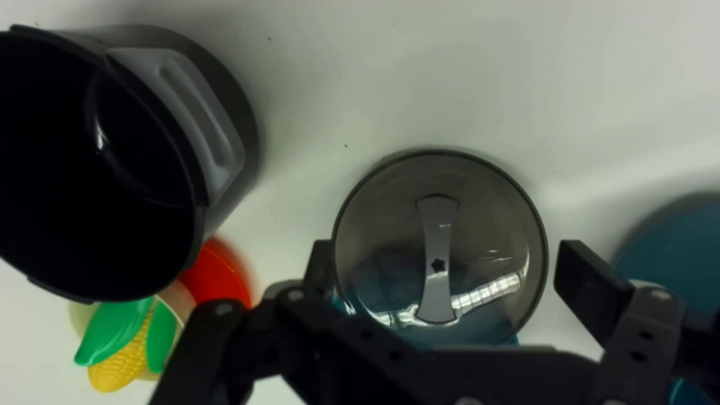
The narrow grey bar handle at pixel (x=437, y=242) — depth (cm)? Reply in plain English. The camera sees the narrow grey bar handle at pixel (x=437, y=242) at a depth of 22.1 cm.
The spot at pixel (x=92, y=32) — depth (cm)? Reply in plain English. The camera sees the spot at pixel (x=92, y=32) at a depth of 16.0 cm.
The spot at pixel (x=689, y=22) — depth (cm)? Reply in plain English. The camera sees the spot at pixel (x=689, y=22) at a depth of 17.7 cm.
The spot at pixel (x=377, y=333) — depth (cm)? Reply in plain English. The camera sees the spot at pixel (x=377, y=333) at a depth of 9.3 cm.
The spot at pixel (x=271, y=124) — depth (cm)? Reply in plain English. The camera sees the spot at pixel (x=271, y=124) at a depth of 22.4 cm.
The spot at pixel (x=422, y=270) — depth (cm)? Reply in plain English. The camera sees the spot at pixel (x=422, y=270) at a depth of 23.2 cm.
